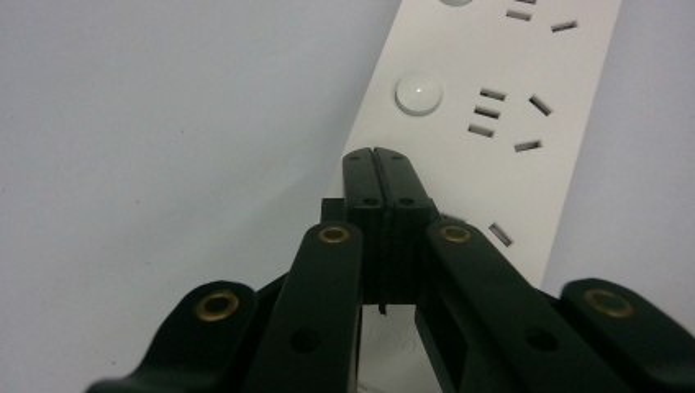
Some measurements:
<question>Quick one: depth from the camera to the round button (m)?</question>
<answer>0.12 metres</answer>
